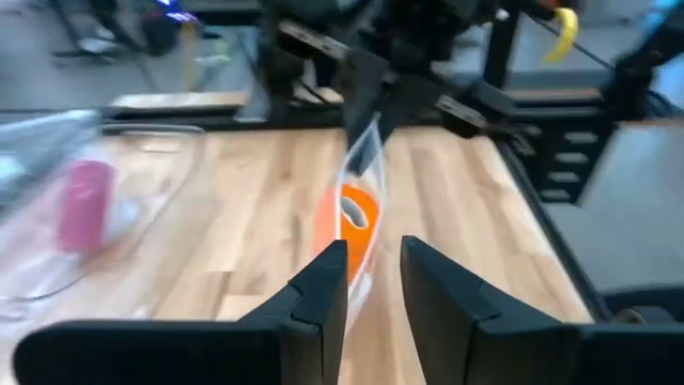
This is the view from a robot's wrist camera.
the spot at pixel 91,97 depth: 302 centimetres
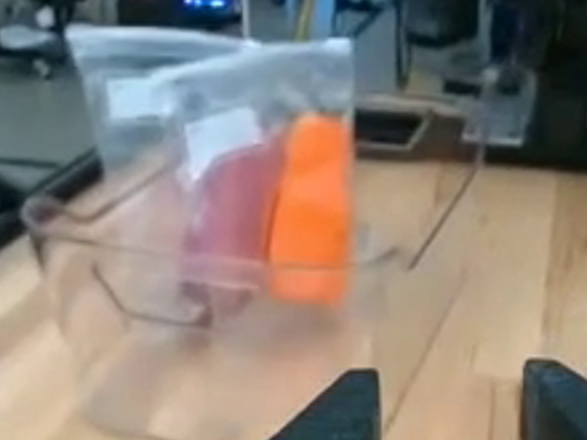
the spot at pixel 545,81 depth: 70 centimetres
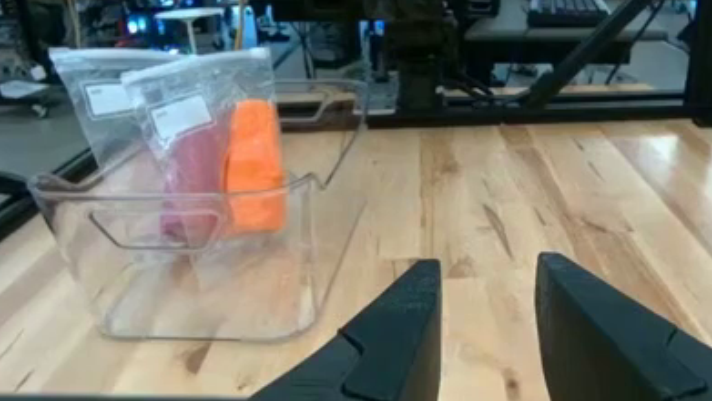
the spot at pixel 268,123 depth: 50 centimetres
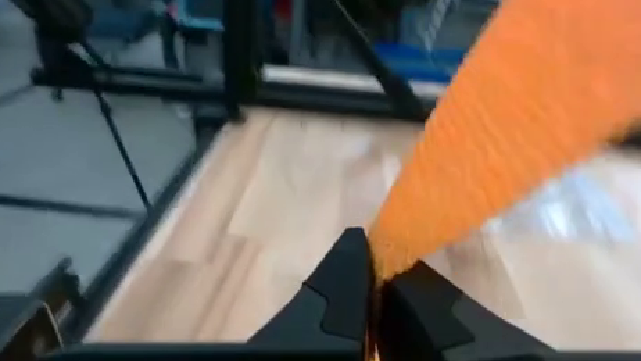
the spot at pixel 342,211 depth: 39 centimetres
